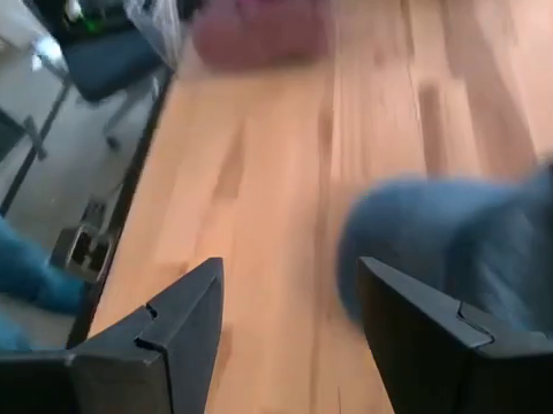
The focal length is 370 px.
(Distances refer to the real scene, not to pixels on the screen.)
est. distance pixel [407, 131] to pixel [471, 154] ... 6.3 centimetres
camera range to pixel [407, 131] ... 37.4 centimetres
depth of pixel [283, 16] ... 42.1 centimetres
